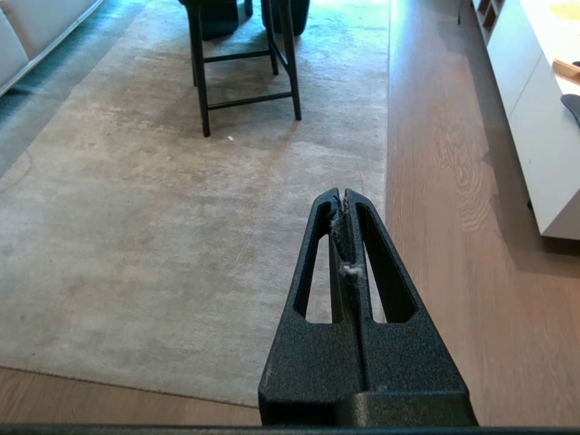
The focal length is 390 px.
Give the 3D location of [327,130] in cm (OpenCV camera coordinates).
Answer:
(16.2, -37.2, 167.3)

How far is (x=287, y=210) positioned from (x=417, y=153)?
0.604 m

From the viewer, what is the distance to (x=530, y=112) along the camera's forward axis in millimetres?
1335

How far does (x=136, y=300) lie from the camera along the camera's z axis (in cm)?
119.2

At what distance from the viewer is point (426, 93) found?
183.5 centimetres

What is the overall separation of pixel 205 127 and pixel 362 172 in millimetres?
660

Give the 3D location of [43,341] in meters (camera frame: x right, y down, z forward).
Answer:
(-0.690, 0.348, 1.122)

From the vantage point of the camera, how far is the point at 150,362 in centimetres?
108.0

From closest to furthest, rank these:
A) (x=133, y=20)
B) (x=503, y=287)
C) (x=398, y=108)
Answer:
(x=503, y=287)
(x=398, y=108)
(x=133, y=20)

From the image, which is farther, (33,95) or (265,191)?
(33,95)

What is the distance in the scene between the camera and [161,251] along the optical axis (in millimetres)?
1301

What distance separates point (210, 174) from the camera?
1516 mm

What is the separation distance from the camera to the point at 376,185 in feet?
4.817

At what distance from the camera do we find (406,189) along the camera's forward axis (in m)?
1.453

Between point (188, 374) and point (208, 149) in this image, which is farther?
point (208, 149)

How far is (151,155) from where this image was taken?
5.214 ft

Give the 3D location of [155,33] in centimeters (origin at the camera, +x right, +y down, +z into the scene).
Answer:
(-74.0, -102.0, 221.1)

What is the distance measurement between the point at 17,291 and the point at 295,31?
1.736 meters

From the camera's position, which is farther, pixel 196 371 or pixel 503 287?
pixel 503 287

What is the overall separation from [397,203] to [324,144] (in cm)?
40.9

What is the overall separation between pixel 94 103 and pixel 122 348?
1205 millimetres

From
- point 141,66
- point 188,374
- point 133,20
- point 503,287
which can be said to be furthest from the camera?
point 133,20

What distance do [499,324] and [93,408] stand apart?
44.90 inches
